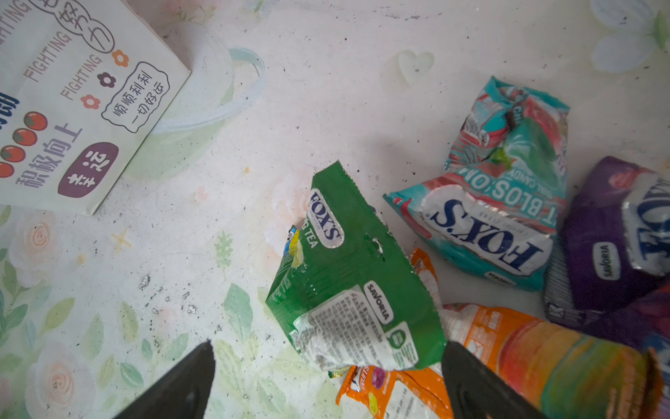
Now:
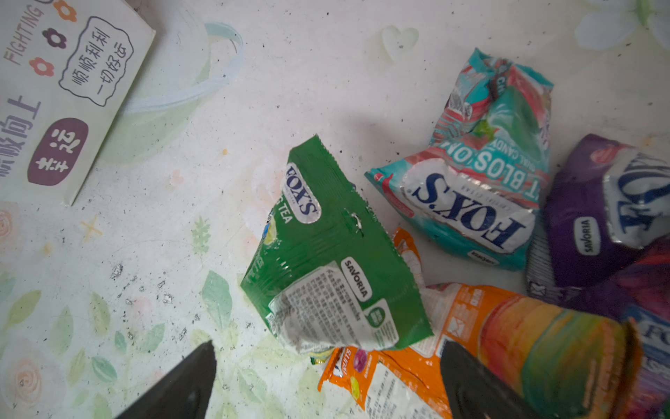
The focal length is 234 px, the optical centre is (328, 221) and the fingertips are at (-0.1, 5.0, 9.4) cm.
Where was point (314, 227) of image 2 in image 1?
[338, 251]
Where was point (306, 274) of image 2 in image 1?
[331, 297]
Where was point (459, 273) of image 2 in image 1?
[476, 292]
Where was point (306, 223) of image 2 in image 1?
[330, 248]
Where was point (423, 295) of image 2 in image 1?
[442, 317]
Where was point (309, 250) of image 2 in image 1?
[334, 274]
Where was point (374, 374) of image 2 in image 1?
[392, 391]
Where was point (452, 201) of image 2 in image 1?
[470, 226]
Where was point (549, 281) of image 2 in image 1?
[568, 304]
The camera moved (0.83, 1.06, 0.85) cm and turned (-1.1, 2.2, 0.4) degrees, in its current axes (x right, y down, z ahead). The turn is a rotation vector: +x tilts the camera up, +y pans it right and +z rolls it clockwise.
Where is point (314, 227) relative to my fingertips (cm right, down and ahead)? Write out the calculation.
In image 1: (338, 251)
Lens distortion: small
Without the rotation = (338, 251) rotated by (1.1, -2.2, -0.4) degrees = (329, 246)
Parallax in y = 246 - 227 = 19 px
Pixels from centre = 246 - 221 = 25 px
Depth = (focal length · move down - pixels from centre · move ahead) / parallax = (234 · 1.06 - 25 · 0.85) / 19 = (248.04 - 21.25) / 19 = 226.79 / 19 = 11.9 cm
Right of the camera = (x - centre x) · depth / focal length = (314 - 328) · 11.9 / 234 = -0.7 cm
Down from the camera = (y - centre y) · depth / focal length = (227 - 221) · 11.9 / 234 = 0.3 cm
Offset = (right, down, depth) - fingertips = (-0.7, 0.3, 11.9) - (-0.1, 5.0, 9.4) = (-0.6, -4.7, 2.5) cm
Would the fingertips close on that exact spot? no
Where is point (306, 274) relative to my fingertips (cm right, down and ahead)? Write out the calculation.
In image 1: (331, 297)
Lens distortion: small, but non-square pixels can throw off triangulation
Depth ≈ 11.7 cm
Right of the camera ≈ -1.1 cm
Down from the camera ≈ 2.4 cm
Offset = (right, down, depth) - fingertips = (-1.1, 2.4, 11.7) - (-0.1, 5.0, 9.4) = (-1.0, -2.6, 2.3) cm
Would the fingertips close on that exact spot? no
